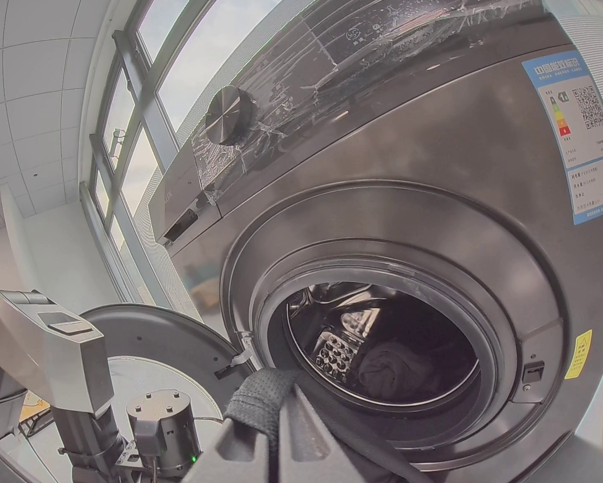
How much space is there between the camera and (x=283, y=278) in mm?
245

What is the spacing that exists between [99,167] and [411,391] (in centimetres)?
335.7

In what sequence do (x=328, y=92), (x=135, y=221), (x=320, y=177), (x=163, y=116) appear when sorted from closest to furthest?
(x=328, y=92)
(x=320, y=177)
(x=163, y=116)
(x=135, y=221)

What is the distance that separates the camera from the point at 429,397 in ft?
0.96

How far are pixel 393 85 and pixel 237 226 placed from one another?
20.3cm

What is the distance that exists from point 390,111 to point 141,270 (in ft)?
9.14

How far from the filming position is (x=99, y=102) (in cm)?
158.9

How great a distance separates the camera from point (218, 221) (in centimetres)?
25.9

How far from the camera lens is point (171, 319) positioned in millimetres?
288

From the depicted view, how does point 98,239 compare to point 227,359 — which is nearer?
point 227,359

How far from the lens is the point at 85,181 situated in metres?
2.52

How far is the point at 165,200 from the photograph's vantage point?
31.0cm

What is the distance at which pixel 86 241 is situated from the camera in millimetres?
2603

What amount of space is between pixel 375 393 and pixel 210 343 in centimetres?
32.4

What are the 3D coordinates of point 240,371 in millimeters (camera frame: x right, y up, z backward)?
(-98, -219, -314)

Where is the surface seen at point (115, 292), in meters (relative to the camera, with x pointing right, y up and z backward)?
(-3.131, -0.826, -2.757)

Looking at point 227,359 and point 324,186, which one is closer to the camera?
point 324,186
